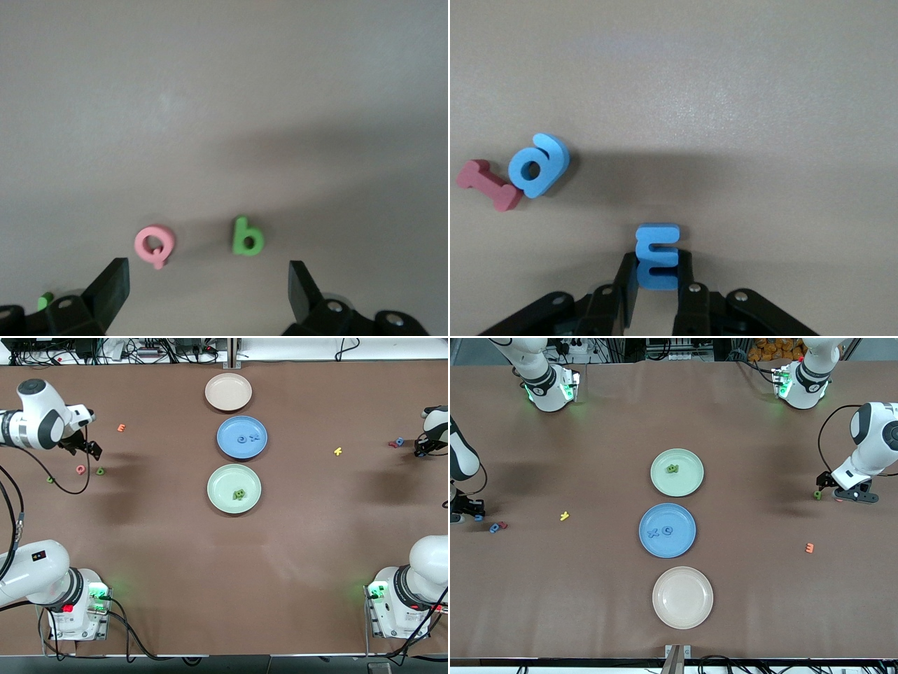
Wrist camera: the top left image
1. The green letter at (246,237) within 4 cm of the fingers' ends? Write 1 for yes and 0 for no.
0
